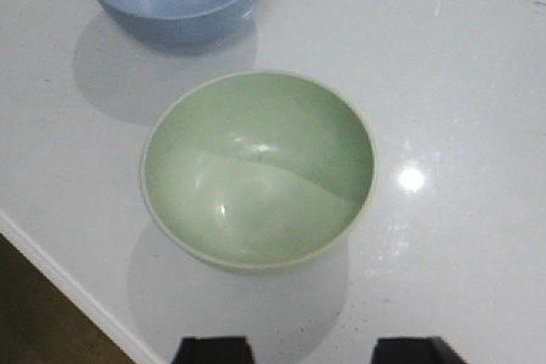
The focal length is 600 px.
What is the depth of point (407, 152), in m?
0.412
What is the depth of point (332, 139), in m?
0.373
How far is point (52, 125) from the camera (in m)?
0.425
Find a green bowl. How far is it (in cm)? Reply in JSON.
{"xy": [257, 162], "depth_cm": 39.1}
